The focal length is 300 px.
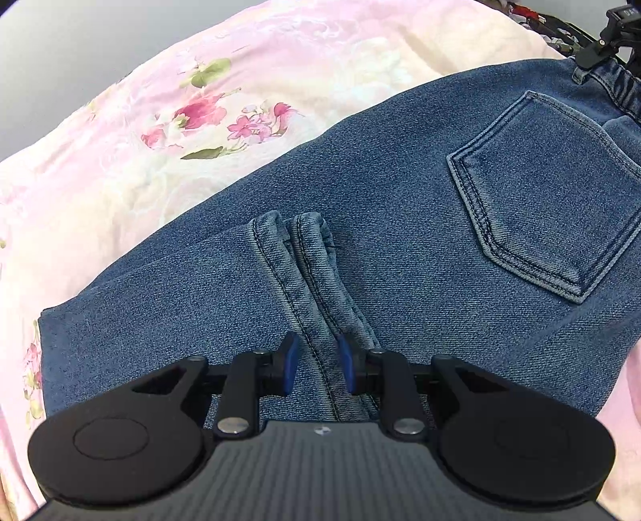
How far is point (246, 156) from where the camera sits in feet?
0.76

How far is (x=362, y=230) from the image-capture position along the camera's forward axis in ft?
0.55

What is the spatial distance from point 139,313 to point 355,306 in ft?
0.49

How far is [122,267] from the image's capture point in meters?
0.20

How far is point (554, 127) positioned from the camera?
0.471 feet

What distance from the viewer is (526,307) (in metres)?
0.12

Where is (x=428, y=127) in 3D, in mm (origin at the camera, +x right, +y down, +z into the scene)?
(73, -95, 180)

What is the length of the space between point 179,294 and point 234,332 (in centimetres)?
5.2

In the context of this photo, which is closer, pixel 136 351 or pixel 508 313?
pixel 508 313

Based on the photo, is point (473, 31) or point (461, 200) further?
point (473, 31)

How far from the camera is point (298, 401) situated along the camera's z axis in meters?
0.14

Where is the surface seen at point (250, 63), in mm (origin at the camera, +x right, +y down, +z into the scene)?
(-86, -247, 297)

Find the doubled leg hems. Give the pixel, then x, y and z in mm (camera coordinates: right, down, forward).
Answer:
(305,273), at (-9, 3, 161)

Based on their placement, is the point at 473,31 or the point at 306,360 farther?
the point at 473,31

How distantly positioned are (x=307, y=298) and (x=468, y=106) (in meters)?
0.17

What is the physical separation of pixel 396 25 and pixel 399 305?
33.5cm

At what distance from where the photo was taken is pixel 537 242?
0.441 feet

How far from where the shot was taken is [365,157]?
183mm
